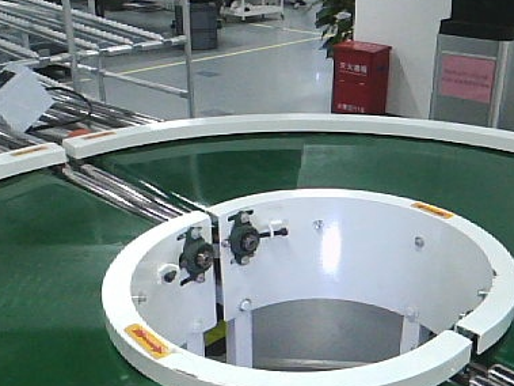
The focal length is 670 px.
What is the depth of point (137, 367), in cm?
84.6
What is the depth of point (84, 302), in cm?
100.2
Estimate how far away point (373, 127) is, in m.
1.735
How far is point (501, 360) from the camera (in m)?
0.898
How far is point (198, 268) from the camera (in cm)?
117.8
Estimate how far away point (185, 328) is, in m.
1.212
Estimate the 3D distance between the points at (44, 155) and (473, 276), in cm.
98.9
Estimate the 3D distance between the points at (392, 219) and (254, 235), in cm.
26.1
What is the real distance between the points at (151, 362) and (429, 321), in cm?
62.6
